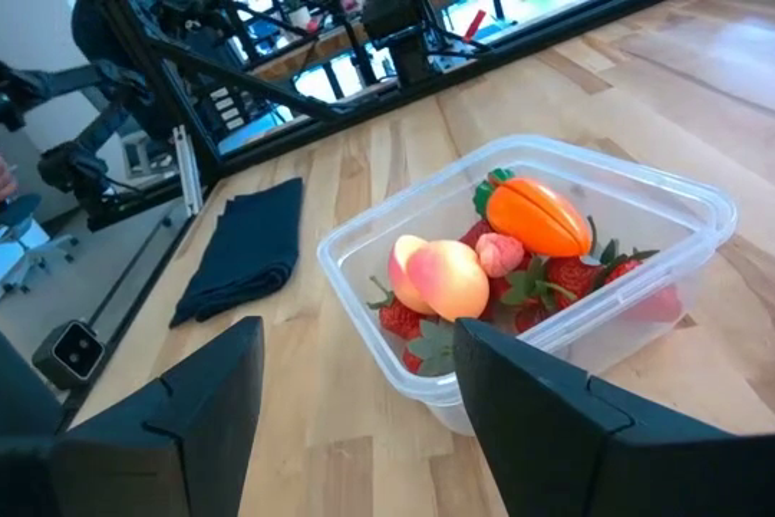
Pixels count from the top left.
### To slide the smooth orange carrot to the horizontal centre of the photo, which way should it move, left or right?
Left.

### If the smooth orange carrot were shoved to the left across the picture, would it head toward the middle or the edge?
The middle.

